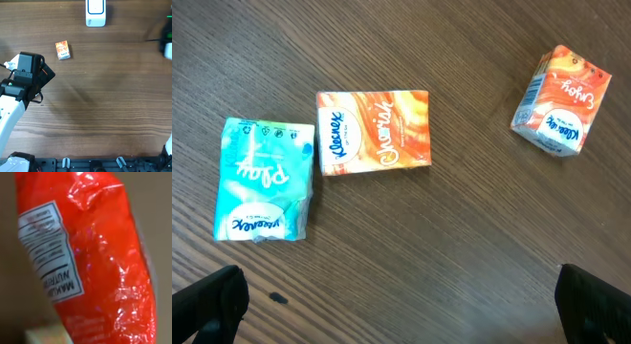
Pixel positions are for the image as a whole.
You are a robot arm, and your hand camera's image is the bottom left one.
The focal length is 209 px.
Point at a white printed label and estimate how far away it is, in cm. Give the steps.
Pixel: (48, 248)
Edge pixels: (33, 209), (66, 299)
Size in pixels = √((66 - 33)² + (299 - 209)²) = 96 px
Actual size ≈ 3.0 cm
Distance = focal length × actual size / size in pixels = 209 × 3.0 / 96 = 6.5 cm
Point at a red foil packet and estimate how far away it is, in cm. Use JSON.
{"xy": [95, 273], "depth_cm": 6.2}
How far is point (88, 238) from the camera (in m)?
0.063
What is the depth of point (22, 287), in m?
0.238
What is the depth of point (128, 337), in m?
0.062
